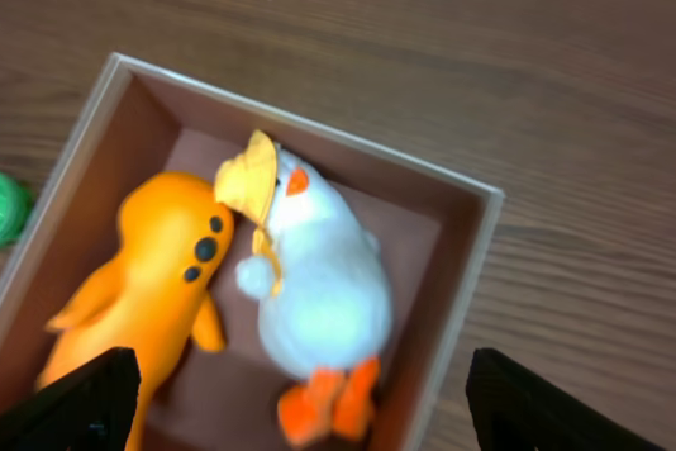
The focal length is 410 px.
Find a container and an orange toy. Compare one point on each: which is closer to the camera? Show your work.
Container: pixel (163, 122), depth ~ 25.9 cm
Orange toy: pixel (141, 305), depth ~ 21.4 cm
Depths: 21.4 < 25.9
Closer: orange toy
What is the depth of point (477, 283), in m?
0.257
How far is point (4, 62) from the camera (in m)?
0.313
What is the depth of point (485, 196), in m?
0.186
